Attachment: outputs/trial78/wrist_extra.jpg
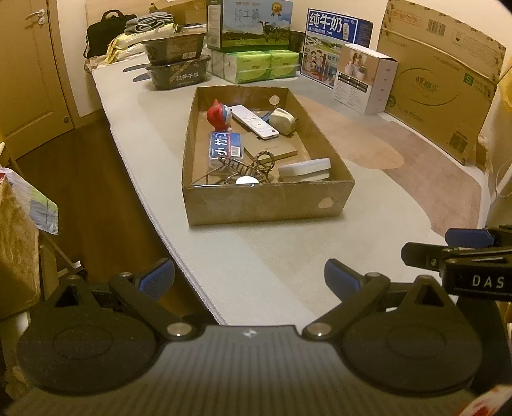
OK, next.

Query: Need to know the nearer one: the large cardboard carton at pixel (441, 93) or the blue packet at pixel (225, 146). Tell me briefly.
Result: Looks like the blue packet.
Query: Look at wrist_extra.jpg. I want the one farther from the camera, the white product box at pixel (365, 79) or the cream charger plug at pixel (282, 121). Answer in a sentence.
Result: That would be the white product box.
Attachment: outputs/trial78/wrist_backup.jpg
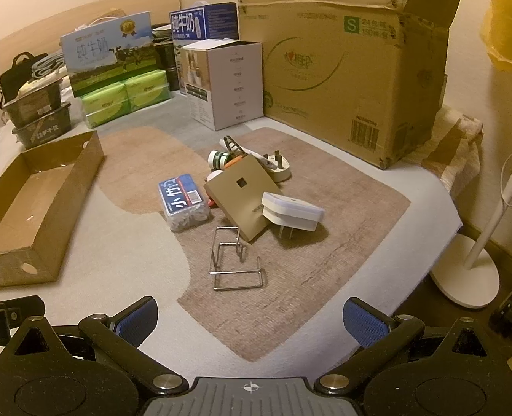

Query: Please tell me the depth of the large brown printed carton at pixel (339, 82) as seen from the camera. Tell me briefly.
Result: 44.8 cm, roughly.
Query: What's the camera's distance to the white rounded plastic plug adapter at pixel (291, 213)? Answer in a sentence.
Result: The white rounded plastic plug adapter at pixel (291, 213) sits about 31.0 cm away.
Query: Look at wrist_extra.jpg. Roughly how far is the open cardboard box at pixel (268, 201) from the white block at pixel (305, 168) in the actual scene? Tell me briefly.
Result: Roughly 7.5 cm.
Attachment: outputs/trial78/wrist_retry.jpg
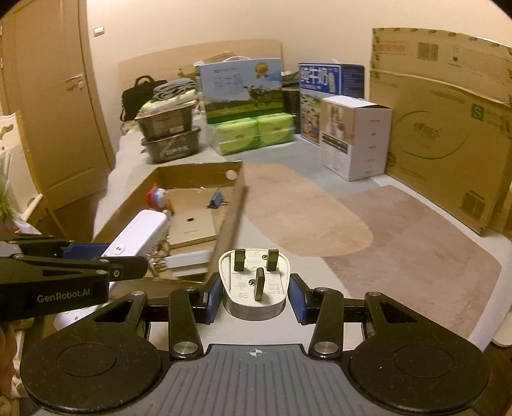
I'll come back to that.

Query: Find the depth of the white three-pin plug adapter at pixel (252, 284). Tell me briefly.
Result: 13.1 cm.
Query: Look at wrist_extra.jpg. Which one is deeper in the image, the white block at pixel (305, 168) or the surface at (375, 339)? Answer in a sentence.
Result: The white block at pixel (305, 168) is deeper.
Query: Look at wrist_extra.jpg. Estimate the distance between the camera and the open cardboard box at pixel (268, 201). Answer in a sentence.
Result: That's 28.3 cm.
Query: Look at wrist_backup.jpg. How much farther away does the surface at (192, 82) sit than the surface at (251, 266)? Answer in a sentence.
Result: That's about 26.3 cm.
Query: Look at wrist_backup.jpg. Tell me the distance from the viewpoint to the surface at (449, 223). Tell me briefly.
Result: Maybe 42.0 cm.
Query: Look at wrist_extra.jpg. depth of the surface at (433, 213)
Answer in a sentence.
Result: It's roughly 34.3 cm from the lens.
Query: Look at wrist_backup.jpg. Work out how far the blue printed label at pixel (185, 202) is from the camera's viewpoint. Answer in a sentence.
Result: I'd estimate 36.3 cm.
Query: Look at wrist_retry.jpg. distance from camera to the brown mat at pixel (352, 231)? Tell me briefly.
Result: Close to 39.9 cm.
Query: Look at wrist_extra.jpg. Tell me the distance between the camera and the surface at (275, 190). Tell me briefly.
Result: Somewhere near 27.2 cm.
